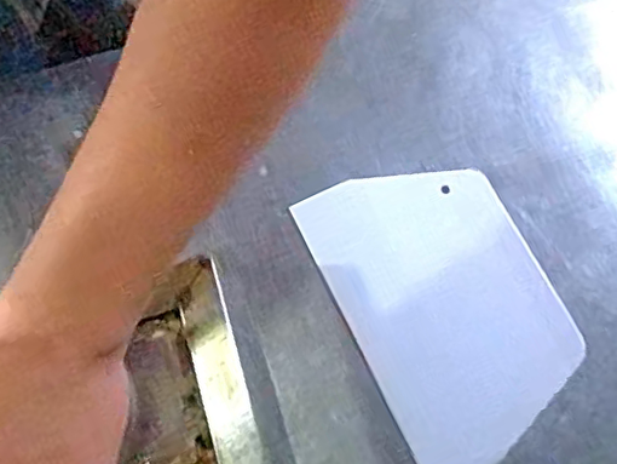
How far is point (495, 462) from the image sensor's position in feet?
1.34

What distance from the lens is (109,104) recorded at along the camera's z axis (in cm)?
31.2

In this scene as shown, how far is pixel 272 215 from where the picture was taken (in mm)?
456

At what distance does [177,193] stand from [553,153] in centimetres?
27.1

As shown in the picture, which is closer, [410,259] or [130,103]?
[130,103]

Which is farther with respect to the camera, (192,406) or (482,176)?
(482,176)

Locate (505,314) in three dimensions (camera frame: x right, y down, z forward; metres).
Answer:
(0.122, 0.051, 0.435)

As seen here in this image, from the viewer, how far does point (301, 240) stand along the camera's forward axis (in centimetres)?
44.9

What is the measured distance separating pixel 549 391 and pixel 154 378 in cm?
23.0

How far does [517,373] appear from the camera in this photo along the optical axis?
16.70 inches

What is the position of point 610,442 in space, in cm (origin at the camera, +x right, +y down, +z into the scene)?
(17.4, 12.1, 40.7)

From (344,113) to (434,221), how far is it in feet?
0.32

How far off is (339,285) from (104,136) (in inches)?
7.25

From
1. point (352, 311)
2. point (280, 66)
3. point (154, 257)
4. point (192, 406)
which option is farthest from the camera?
point (352, 311)

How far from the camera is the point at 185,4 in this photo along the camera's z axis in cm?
29.6

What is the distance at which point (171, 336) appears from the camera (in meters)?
0.39

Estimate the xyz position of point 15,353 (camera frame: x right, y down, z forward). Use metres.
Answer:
(-0.135, 0.055, 0.326)

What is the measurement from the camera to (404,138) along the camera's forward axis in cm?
47.2

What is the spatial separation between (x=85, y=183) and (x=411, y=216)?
8.55 inches

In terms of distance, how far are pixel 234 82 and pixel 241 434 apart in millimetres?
185

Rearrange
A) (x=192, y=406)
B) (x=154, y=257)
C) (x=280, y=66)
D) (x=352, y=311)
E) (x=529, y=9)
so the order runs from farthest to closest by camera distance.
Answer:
(x=529, y=9) → (x=352, y=311) → (x=192, y=406) → (x=154, y=257) → (x=280, y=66)

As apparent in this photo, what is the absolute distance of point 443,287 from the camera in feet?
1.45

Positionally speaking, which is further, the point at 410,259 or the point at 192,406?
the point at 410,259
